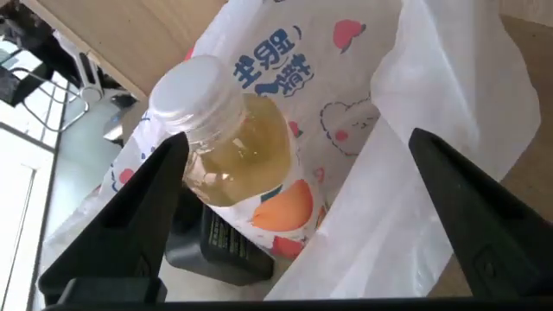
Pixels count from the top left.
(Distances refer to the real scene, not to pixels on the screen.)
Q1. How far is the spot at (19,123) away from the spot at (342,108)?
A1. 2.985 m

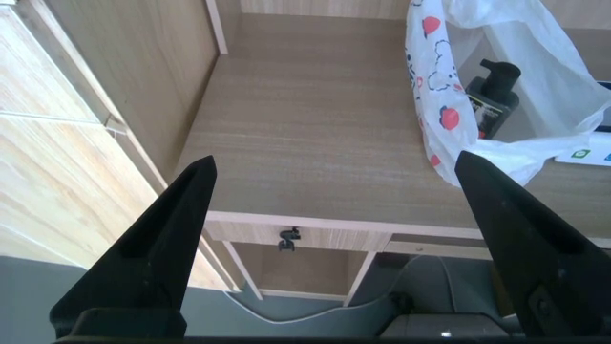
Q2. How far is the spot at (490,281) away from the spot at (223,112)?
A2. 1.018 m

